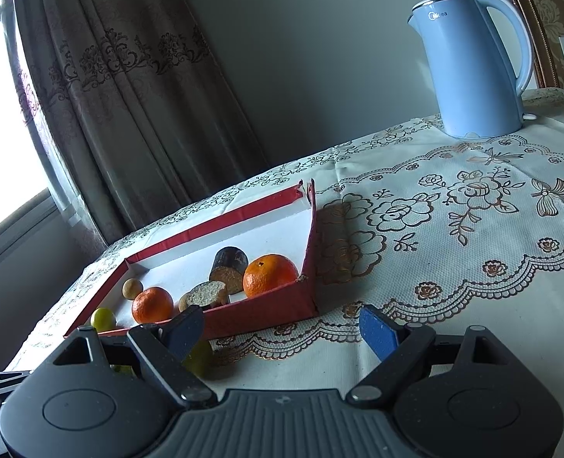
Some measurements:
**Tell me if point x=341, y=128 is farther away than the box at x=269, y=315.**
Yep

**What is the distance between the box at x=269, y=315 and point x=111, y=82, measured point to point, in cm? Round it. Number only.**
103

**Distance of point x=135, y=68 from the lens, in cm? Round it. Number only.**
85

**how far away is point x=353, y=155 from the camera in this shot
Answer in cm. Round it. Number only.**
50

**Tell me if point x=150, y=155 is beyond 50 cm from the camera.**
Yep

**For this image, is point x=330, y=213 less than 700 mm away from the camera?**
Yep

